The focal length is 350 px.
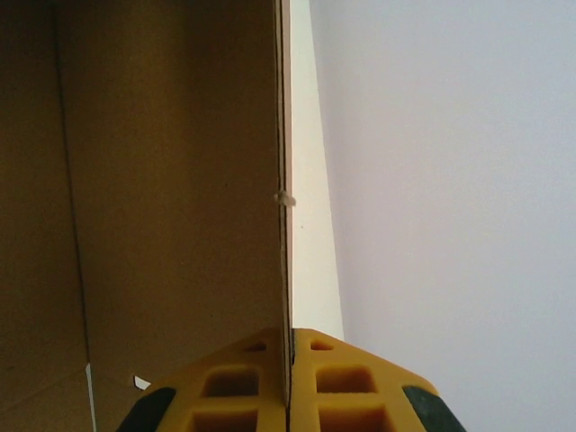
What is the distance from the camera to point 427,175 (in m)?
0.47

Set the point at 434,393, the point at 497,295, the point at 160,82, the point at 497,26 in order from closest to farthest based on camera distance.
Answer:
1. the point at 434,393
2. the point at 160,82
3. the point at 497,26
4. the point at 497,295

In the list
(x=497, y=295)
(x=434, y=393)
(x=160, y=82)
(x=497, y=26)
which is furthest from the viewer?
(x=497, y=295)

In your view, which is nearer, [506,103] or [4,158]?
[4,158]

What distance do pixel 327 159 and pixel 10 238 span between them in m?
0.43

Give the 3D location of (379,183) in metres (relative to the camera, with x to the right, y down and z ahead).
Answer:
(0.128, -0.046, 0.503)

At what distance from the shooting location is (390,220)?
1.681ft

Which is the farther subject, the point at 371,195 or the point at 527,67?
the point at 371,195

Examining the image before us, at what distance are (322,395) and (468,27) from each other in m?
0.48

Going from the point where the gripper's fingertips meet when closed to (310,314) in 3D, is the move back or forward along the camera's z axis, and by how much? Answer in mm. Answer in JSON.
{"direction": "forward", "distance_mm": 336}

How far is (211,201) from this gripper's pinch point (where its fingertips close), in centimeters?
5.1

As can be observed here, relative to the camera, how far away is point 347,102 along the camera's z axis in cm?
48.7

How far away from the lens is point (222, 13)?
0.10 metres

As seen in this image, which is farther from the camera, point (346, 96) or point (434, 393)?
point (346, 96)

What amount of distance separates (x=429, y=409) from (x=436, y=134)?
0.46 m

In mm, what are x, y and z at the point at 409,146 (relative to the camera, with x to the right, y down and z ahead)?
(162, -93, 473)

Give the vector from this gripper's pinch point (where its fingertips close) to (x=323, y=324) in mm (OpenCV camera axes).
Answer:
(45, 114, 388)

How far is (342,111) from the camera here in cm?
49.3

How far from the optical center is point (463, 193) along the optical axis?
1.524ft

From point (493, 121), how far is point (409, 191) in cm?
13.1

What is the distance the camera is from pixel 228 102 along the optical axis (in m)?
0.10

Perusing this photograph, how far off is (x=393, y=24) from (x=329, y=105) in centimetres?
12.7

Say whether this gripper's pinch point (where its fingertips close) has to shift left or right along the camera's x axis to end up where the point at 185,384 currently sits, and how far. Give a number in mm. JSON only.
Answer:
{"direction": "left", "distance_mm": 20}

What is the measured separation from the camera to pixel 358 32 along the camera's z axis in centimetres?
45.5

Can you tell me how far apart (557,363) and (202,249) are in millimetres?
561

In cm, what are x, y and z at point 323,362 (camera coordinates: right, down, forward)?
(0.7, 3.1, 7.3)

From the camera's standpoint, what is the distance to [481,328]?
0.50 m
